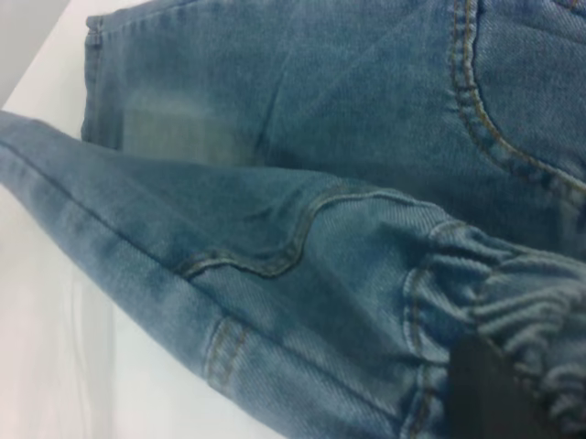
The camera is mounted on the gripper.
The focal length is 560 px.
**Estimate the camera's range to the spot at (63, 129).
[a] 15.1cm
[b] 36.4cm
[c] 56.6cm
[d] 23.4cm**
[c] 56.6cm

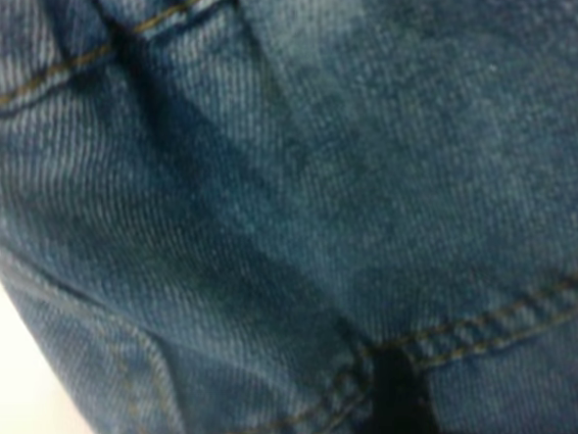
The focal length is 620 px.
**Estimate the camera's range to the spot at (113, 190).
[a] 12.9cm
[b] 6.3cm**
[a] 12.9cm

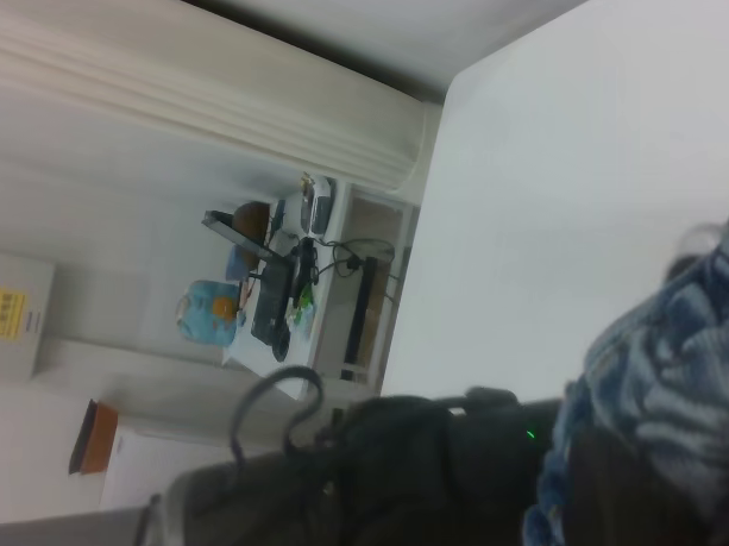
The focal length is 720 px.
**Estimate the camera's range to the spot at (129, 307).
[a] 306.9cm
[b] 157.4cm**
[a] 306.9cm

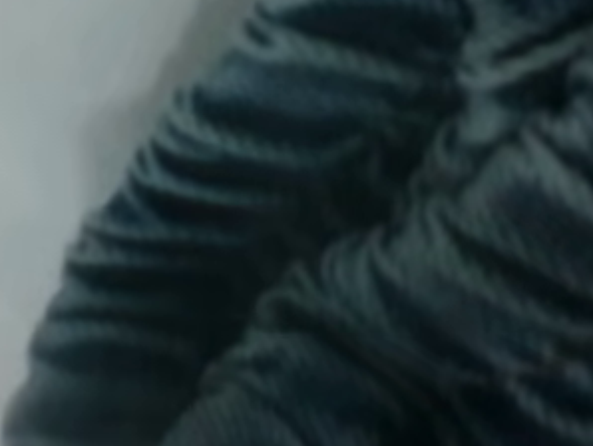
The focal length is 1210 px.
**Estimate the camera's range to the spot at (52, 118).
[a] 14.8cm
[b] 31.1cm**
[a] 14.8cm

